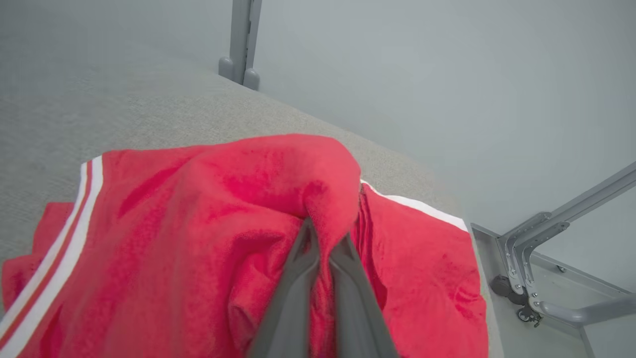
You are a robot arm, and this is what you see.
camera distance difference the spot at (550, 273) vs the spot at (450, 38) (mm): 328
deeper object, the spot at (288, 76) vs the spot at (501, 63): spot at (288, 76)
camera depth of the spot at (386, 75) (mm): 573
depth to the spot at (550, 77) (mm): 494
